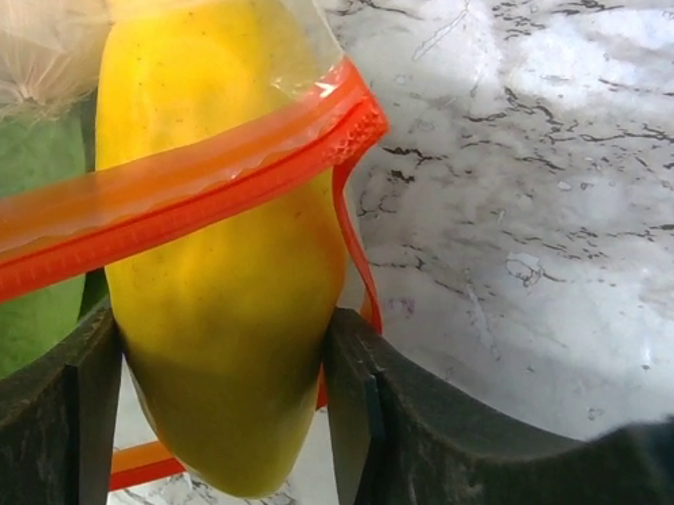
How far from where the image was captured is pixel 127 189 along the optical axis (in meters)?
0.079

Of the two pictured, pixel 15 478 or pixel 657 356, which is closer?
pixel 15 478

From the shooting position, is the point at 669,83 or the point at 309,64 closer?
the point at 309,64

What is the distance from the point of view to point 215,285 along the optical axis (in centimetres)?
11.1

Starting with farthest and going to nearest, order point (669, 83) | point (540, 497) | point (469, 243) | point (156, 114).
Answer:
point (469, 243) > point (669, 83) > point (156, 114) > point (540, 497)

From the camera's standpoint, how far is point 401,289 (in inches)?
6.57

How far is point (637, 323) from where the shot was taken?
14.2cm

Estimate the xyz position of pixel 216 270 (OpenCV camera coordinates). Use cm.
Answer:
(-2.3, 0.3, 11.0)

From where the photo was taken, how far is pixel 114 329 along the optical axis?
0.126 meters

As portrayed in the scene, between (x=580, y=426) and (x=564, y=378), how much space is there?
12 millimetres

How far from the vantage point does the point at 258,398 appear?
0.126 metres

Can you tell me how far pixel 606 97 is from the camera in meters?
0.140

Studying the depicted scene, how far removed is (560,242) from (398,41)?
0.066 metres

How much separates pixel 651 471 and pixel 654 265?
112 mm

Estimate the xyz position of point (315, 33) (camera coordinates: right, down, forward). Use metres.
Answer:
(-0.004, -0.041, 0.111)

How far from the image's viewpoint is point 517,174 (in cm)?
15.0

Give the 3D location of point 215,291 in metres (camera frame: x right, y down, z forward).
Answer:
(-0.024, 0.007, 0.112)

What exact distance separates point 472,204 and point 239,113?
0.249ft

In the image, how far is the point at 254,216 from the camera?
108mm

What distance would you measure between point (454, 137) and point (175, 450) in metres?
0.103

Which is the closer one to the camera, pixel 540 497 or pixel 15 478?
pixel 540 497

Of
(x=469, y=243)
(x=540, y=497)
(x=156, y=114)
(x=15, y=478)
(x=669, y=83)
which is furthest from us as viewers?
(x=469, y=243)
